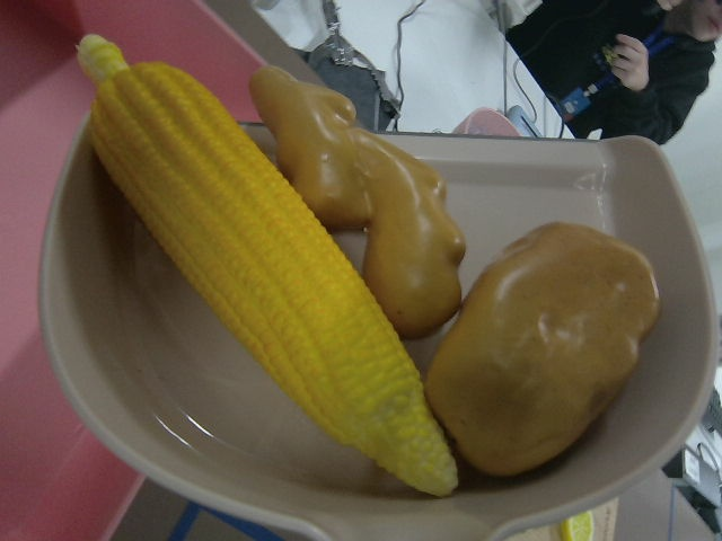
- How far from the camera would you say the surface at column 20, row 502 is (centimeters)?
- Roughly 28.9cm.
- Could you estimate how far the surface at column 593, row 363 is from the camera (centimeters)?
- Looks like 14.3cm.
- What's the distance to the surface at column 229, row 182 from the camera position (centimeters)?
- Roughly 14.6cm from the viewpoint.
- If I drew a straight line from the surface at column 445, row 266 to the surface at column 282, row 107, how long would it be (centimeters)?
- Somewhere around 7.5cm.
- Let me check the distance from the surface at column 20, row 502 to the surface at column 34, row 117. Use centimeters.
- They're about 23.6cm apart.
- How long would a straight line from the surface at column 229, row 182 to the surface at column 357, row 490 be (centimeters)?
- I get 10.1cm.
